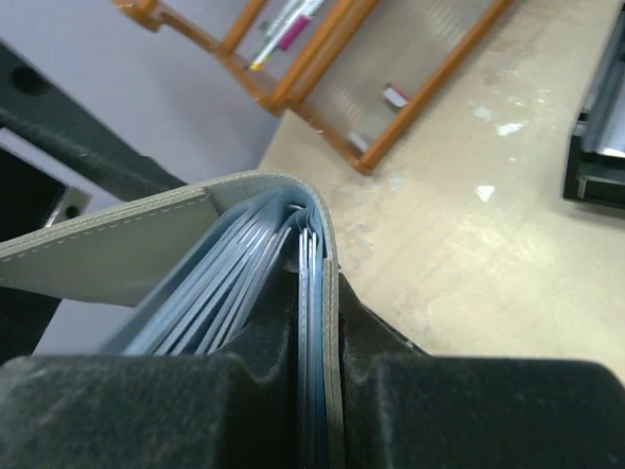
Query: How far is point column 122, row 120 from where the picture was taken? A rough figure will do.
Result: About 54 cm.
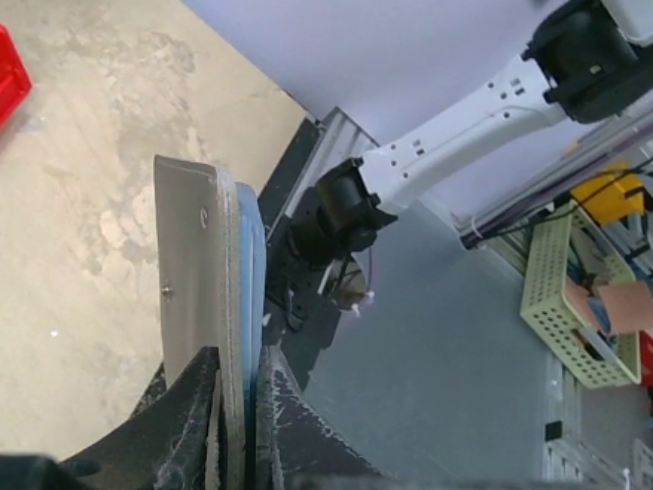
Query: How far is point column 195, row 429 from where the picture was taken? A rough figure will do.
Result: About 9 cm.
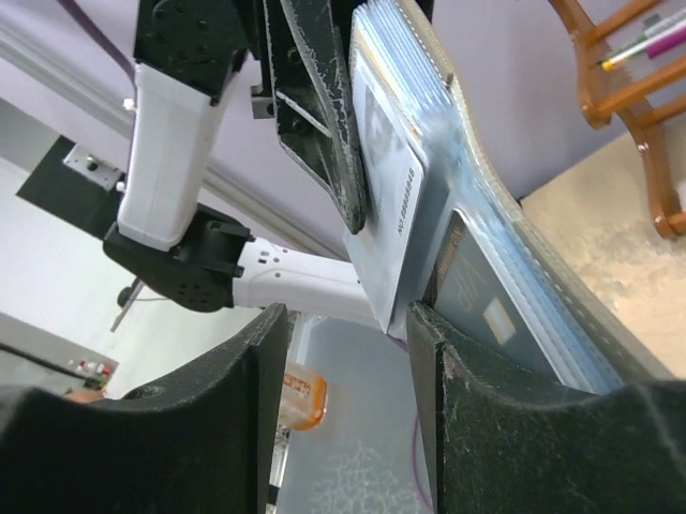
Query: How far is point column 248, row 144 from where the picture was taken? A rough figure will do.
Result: About 68 cm.
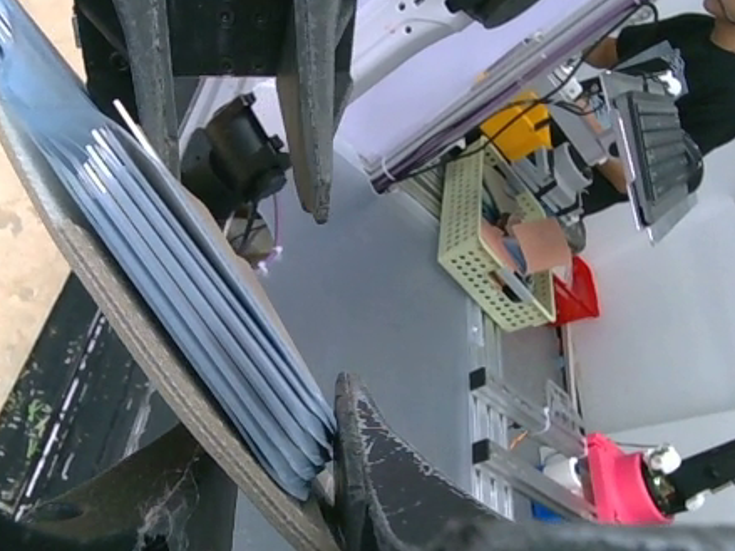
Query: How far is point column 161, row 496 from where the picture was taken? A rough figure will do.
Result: About 8 cm.
